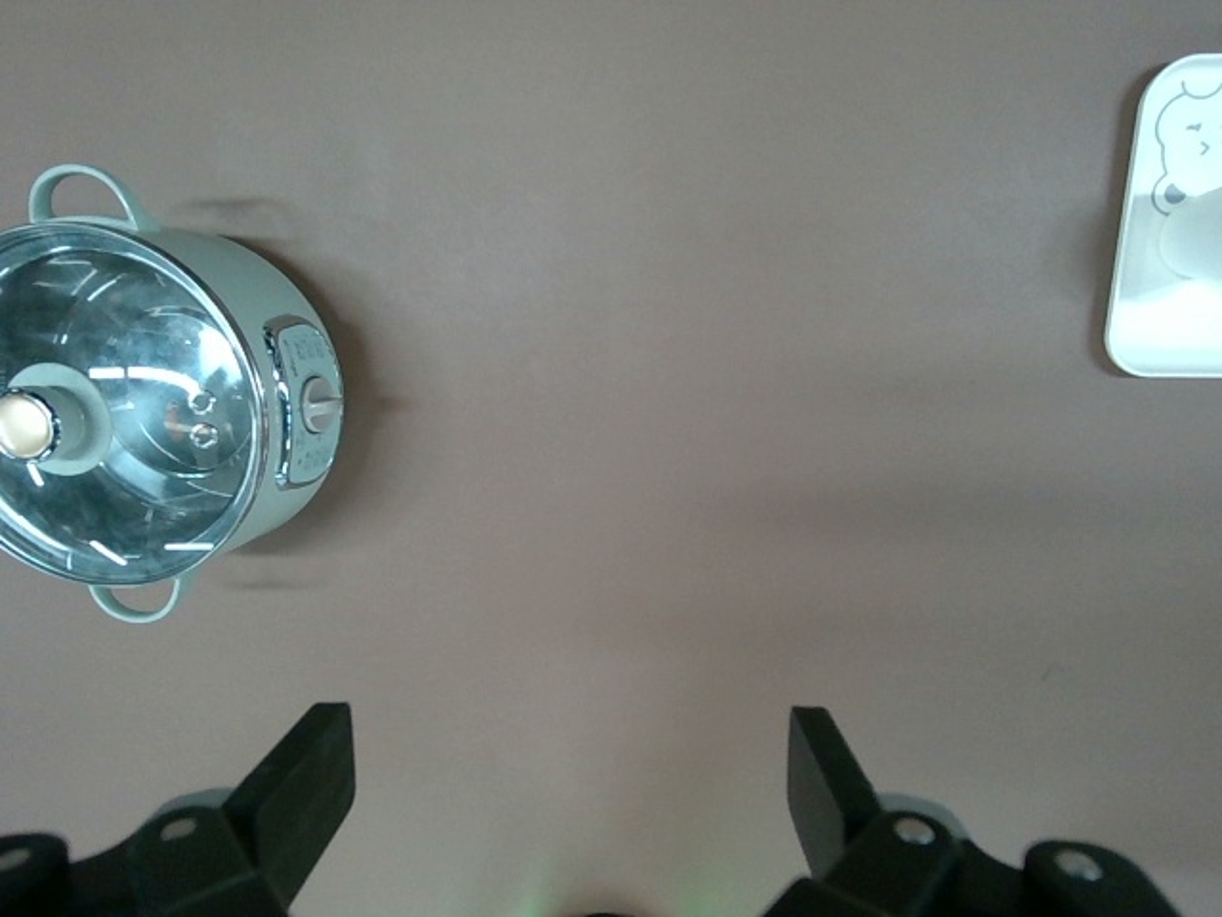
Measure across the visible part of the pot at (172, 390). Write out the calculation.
Physical size ~ 26.6 cm
Edges: (35, 566), (232, 241)
Size in pixels = sqrt((232 - 35)**2 + (566 - 241)**2) = 380 px
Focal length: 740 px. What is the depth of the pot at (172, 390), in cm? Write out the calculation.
Distance = focal length * physical size / size in pixels = 740 * 26.6 / 380 = 51.8 cm
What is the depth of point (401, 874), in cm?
70.1
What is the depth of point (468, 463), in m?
0.612
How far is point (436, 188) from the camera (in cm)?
56.9
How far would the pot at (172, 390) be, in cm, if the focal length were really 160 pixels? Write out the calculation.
Distance = focal length * physical size / size in pixels = 160 * 26.6 / 380 = 11.2 cm
